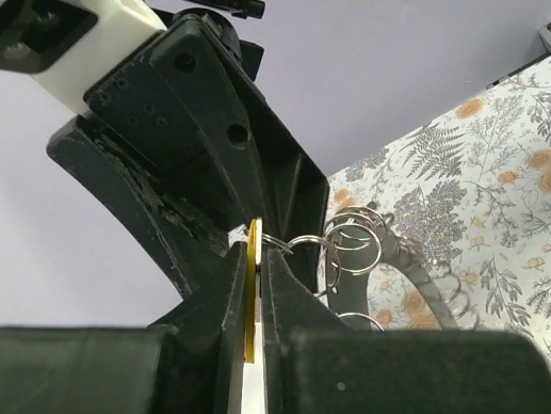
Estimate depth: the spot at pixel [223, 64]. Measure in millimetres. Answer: I'd say 157 mm.
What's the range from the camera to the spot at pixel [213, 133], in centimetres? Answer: Somewhere near 15.7 cm.
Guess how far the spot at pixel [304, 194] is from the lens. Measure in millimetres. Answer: Depth: 199 mm.
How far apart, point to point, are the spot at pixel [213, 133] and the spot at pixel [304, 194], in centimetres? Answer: About 6.1 cm apart.
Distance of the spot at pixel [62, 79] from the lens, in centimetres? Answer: About 16.4 cm.
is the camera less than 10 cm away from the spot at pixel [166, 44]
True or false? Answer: false
